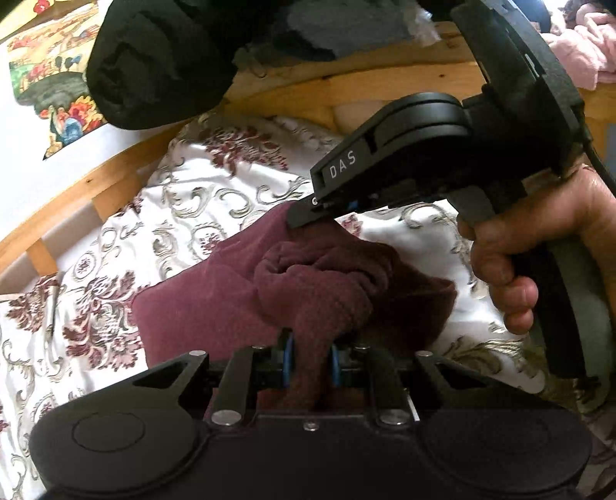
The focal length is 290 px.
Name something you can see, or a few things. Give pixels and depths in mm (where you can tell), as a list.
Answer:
- patterned bedspread (184, 207): 428 mm
- maroon knit garment (215, 307)

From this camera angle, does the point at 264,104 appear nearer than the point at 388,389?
No

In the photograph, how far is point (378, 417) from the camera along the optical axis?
2.37 inches

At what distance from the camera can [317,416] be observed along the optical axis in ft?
0.20

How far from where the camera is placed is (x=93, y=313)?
0.32 metres

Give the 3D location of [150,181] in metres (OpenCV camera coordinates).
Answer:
(-0.326, -0.173, 0.499)

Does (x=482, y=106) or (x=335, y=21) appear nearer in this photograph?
(x=482, y=106)

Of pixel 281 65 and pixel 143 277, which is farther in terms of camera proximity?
pixel 281 65

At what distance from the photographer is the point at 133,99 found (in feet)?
1.01

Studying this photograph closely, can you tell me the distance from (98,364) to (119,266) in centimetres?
16.6

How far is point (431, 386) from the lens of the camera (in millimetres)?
75

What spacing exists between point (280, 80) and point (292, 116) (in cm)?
8.1

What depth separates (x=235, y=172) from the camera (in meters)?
0.43

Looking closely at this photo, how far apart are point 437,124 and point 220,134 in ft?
1.58

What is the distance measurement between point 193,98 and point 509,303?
46.7 cm

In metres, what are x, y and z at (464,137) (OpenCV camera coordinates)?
(0.057, -0.048, 0.090)

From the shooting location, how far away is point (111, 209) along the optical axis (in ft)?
1.66

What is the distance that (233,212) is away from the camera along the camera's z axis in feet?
1.32
